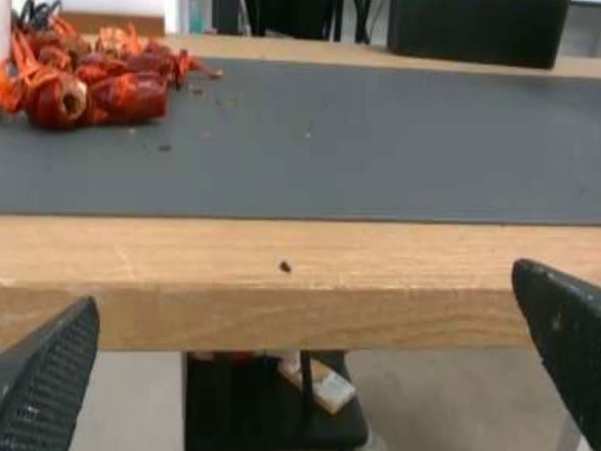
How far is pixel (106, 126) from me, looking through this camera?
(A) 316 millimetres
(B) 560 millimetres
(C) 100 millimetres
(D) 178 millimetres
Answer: A
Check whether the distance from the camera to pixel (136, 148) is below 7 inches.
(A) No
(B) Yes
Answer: A
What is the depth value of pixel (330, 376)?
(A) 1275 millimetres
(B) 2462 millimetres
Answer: A
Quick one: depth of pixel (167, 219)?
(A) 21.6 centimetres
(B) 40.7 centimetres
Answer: A
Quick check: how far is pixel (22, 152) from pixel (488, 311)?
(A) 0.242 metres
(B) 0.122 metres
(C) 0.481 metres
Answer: A
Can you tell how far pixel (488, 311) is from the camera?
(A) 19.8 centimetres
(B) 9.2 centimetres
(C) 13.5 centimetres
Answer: A
